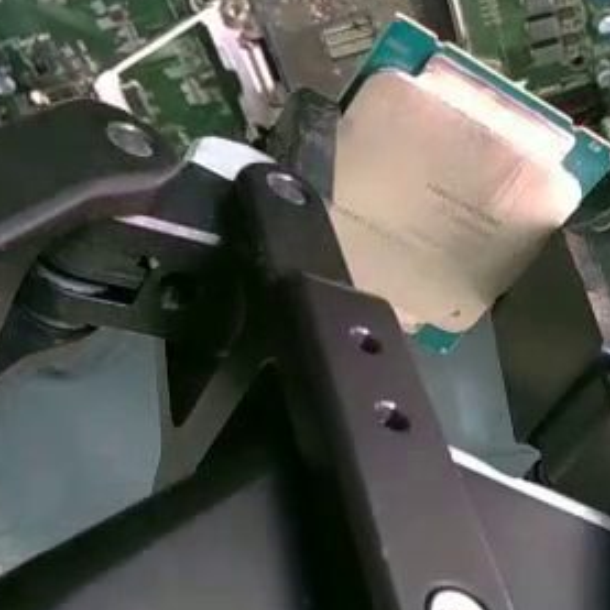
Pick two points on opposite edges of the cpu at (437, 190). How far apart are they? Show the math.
Real size ≈ 4.2 cm
Opposite edges: (335, 126), (536, 253)
Size in pixels = √((536 - 335)² + (253 - 126)²) = 238 px
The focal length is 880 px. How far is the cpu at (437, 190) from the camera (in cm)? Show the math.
Distance from the camera = focal length · real size / size in pixels = 880 · 4.2 / 238 = 15.5 cm
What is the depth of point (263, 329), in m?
0.091
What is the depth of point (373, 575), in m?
0.063
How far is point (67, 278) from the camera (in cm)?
10.1
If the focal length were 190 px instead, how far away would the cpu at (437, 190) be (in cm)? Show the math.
Distance from the camera = focal length · real size / size in pixels = 190 · 4.2 / 238 = 3.4 cm
